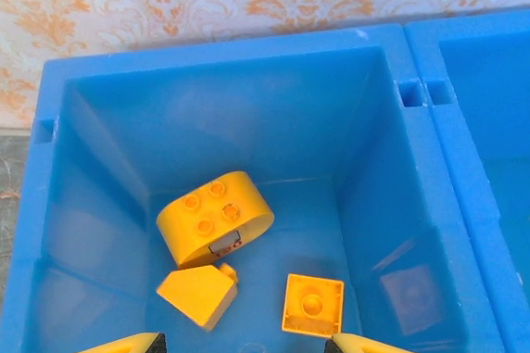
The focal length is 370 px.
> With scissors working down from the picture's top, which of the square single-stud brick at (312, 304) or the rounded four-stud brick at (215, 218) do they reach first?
The rounded four-stud brick.
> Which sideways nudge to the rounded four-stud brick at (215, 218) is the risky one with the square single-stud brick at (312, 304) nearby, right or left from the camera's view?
Right.
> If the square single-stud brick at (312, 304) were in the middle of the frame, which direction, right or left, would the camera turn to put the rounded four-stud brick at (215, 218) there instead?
Left.
